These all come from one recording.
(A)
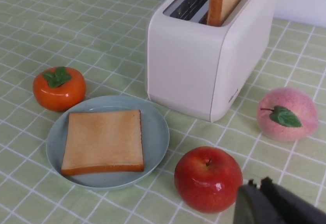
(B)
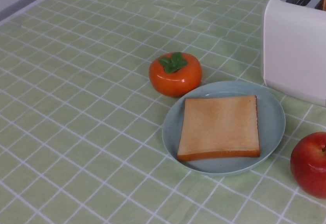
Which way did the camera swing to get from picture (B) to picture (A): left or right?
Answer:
Right.
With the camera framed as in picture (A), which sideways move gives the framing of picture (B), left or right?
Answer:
Left.
